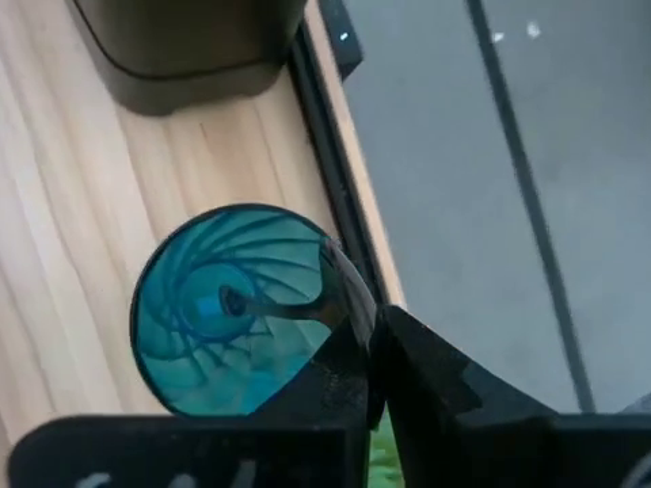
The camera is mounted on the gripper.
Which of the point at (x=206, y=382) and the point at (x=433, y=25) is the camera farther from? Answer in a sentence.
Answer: Comparing how far the point at (x=206, y=382) and the point at (x=433, y=25) are from the camera, the farther is the point at (x=433, y=25).
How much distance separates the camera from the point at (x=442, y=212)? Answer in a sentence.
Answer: Seen from the camera, the point at (x=442, y=212) lies at a depth of 1.40 meters.
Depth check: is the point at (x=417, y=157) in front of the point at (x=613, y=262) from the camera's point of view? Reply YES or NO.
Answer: YES
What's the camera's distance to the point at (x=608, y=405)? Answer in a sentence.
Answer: From the viewpoint of this photo, the point at (x=608, y=405) is 1.59 meters away.
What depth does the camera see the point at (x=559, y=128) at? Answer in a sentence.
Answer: Relative to the camera, the point at (x=559, y=128) sits at a depth of 1.59 meters.
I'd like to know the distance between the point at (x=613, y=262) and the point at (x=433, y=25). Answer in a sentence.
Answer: Measured in 3D, the distance from the point at (x=613, y=262) to the point at (x=433, y=25) is 1.11 meters.
